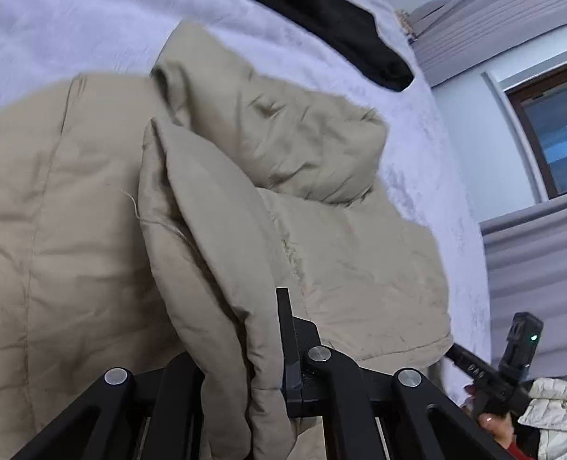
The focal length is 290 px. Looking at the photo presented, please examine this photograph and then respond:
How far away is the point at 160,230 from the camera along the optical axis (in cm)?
8.1

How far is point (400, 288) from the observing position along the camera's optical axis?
29.4cm

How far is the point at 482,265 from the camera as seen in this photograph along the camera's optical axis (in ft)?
2.37

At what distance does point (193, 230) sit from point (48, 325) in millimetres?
90

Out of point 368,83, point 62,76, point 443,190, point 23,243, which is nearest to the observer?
point 23,243

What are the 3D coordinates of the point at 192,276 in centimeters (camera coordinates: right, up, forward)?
(-2.6, -1.4, 8.1)

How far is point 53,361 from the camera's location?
0.09 meters

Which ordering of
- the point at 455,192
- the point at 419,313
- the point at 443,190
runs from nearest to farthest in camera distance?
the point at 419,313 < the point at 443,190 < the point at 455,192

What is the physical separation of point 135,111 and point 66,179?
2.35 inches

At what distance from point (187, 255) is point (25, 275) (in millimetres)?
93

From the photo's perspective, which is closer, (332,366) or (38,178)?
(332,366)

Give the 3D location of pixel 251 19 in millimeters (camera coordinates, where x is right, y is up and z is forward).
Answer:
(-35, 264, 293)

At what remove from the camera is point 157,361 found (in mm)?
126

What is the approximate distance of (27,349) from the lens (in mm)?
82

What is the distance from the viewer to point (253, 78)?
0.689 ft

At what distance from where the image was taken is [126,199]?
5.27 inches

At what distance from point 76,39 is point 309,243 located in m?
0.26

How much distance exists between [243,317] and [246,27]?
346mm

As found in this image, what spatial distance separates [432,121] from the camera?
2.473 ft

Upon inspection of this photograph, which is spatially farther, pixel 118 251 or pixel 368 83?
pixel 368 83

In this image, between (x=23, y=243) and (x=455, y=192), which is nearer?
(x=23, y=243)

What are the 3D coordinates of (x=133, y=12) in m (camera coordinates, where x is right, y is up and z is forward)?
(-0.140, 0.210, 0.194)

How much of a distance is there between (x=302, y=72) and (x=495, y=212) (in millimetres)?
1276
